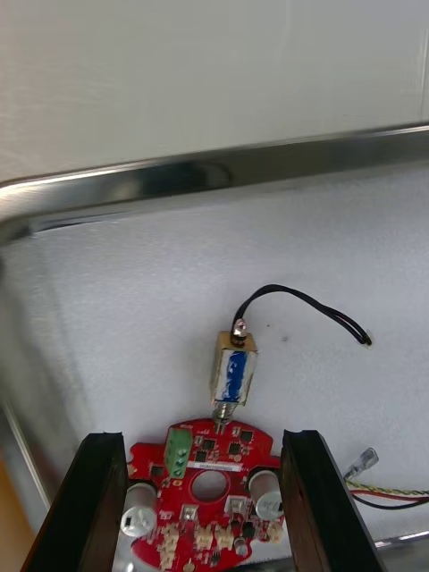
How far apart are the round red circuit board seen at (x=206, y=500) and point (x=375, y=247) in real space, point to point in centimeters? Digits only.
15.0

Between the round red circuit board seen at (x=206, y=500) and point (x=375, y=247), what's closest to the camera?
point (x=375, y=247)

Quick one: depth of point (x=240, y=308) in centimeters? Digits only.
15.4

